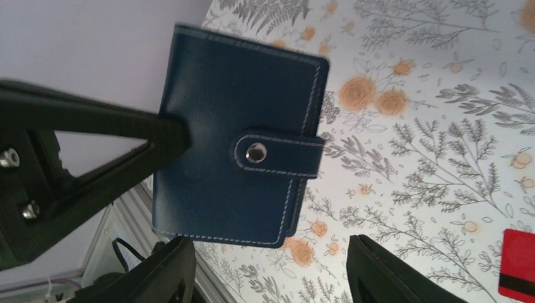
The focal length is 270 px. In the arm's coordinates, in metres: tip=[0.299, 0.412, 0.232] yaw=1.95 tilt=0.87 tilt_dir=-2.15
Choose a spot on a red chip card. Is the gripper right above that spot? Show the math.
Red chip card: at (517, 271)
Where the gripper would land: (401, 229)
Offset right in the image ≈ 0.082 m
Offset up in the image ≈ -0.030 m
Image right, in the arm's axes = (cos(yaw), sin(yaw)) = (cos(1.95), sin(1.95)) = (-0.370, 0.929)
Image up, in the arm's axes = (-sin(yaw), cos(yaw)) = (-0.929, -0.370)
Move = offset right × image right + offset up × image up = 0.082 × (-0.370, 0.929) + (-0.030) × (-0.929, -0.370) = (-0.002, 0.087) m
New position = tip + move = (0.299, 0.412) + (-0.002, 0.087) = (0.297, 0.499) m
Distance to move = √((-0.002)² + 0.087²) = 0.087 m
Lined up (within 0.02 m)? 0.087 ≥ 0.02, so no
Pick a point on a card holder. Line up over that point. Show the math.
Card holder: at (244, 89)
Where the gripper would land: (401, 229)
Offset right in the image ≈ -0.022 m
Offset up in the image ≈ 0.070 m
Image right, in the arm's axes = (cos(yaw), sin(yaw)) = (cos(1.95), sin(1.95)) = (-0.370, 0.929)
Image up, in the arm's axes = (-sin(yaw), cos(yaw)) = (-0.929, -0.370)
Move = offset right × image right + offset up × image up = -0.022 × (-0.370, 0.929) + 0.070 × (-0.929, -0.370) = (-0.057, -0.046) m
New position = tip + move = (0.299, 0.412) + (-0.057, -0.046) = (0.242, 0.366) m
Distance to move = √((-0.057)² + (-0.046)²) = 0.073 m
Lined up to begin with (within 0.02 m)? 0.073 ≥ 0.02, so no
